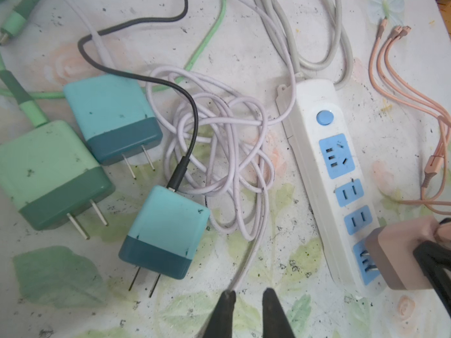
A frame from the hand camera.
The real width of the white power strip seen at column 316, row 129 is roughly 2.2 in.
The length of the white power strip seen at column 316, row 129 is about 7.2 in.
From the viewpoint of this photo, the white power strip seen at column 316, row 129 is 7.6 in away.
